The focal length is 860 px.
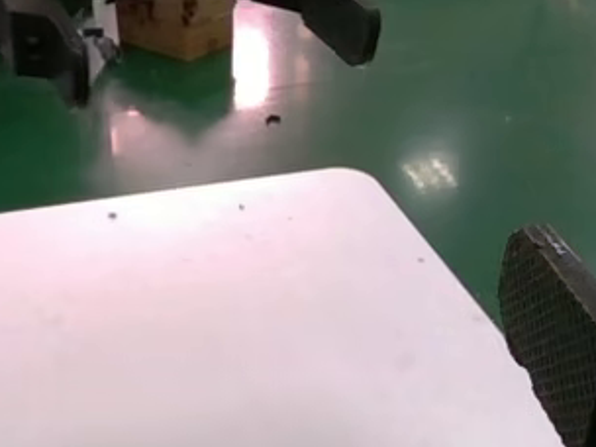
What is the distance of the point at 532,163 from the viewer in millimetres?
2247

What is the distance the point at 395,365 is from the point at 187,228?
0.920ft

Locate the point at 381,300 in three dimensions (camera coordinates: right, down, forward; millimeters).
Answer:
(76, 74, 844)

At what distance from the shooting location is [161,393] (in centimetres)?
72.6

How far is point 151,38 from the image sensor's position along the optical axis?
2844mm

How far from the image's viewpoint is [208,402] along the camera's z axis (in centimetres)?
72.1

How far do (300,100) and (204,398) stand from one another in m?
1.877

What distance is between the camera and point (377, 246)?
0.915 metres

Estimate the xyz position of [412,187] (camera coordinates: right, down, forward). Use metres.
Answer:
(0.269, -0.089, 2.156)

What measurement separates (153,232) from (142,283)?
3.43 inches

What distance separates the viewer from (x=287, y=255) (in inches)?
35.19

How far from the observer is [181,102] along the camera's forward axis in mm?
2531

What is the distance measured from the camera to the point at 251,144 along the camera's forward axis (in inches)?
91.52

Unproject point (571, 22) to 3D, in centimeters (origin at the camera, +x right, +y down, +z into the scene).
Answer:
(89.8, -67.6, 301.6)

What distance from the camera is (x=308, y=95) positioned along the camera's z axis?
2562mm

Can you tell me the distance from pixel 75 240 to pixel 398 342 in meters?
0.353

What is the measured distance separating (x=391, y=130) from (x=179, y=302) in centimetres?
163.1
